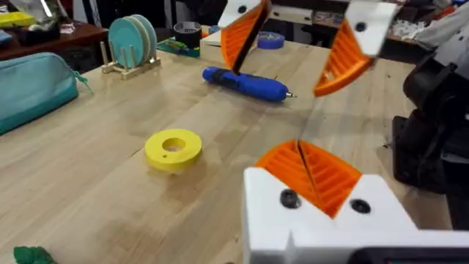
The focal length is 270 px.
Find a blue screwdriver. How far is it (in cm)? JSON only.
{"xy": [245, 84], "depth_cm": 58.3}
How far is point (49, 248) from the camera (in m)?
0.293
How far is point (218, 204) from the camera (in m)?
0.353
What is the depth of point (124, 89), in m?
0.600
